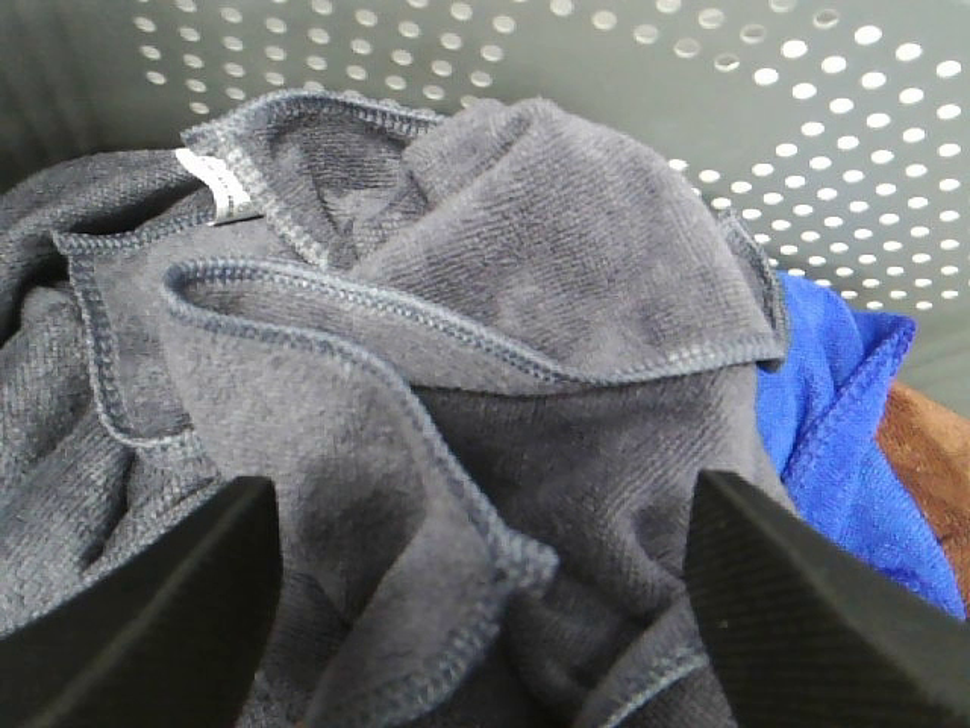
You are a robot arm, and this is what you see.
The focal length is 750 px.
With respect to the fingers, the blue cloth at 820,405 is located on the right.
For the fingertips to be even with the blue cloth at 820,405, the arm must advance eighty-six millimetres.
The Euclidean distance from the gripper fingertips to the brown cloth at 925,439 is one hundred eighty-two millimetres.
